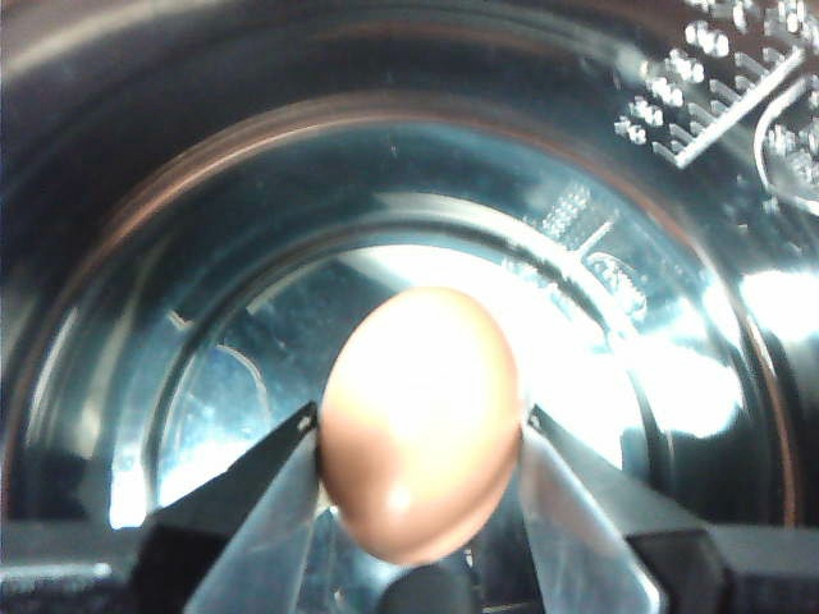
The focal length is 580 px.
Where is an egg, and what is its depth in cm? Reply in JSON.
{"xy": [419, 415], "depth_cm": 10.6}
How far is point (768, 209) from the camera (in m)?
0.124
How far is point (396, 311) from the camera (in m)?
0.119
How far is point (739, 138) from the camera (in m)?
0.116
